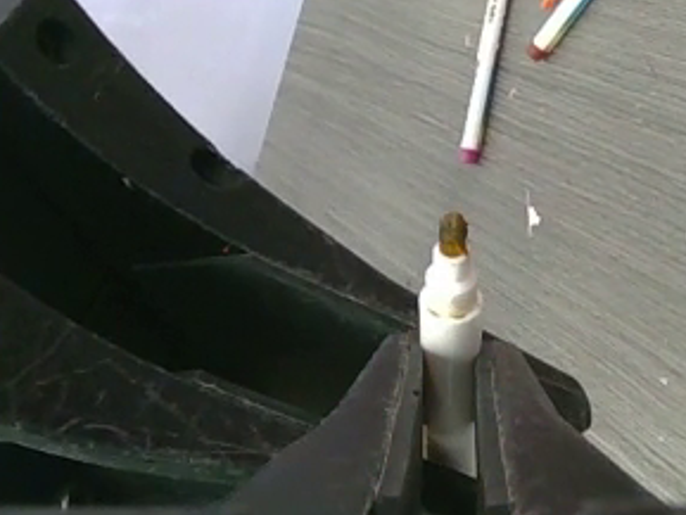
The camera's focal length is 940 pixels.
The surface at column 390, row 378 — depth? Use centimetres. Approximately 12.1 centimetres.
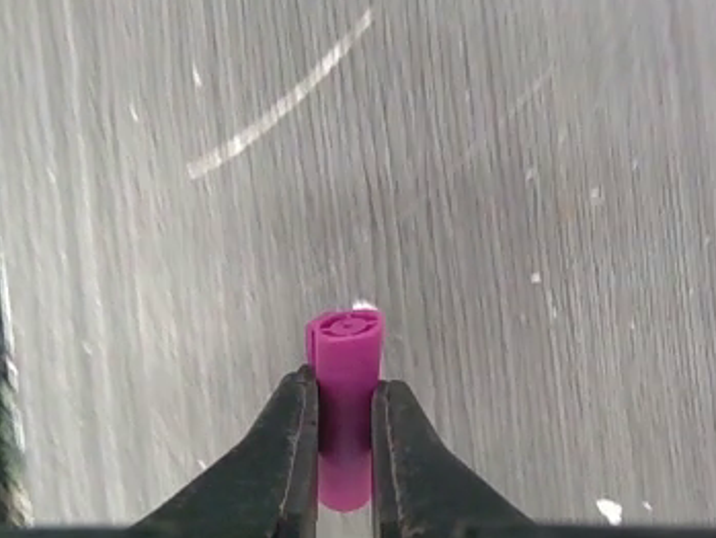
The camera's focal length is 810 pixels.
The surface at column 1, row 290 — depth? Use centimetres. Approximately 25.6 centimetres.
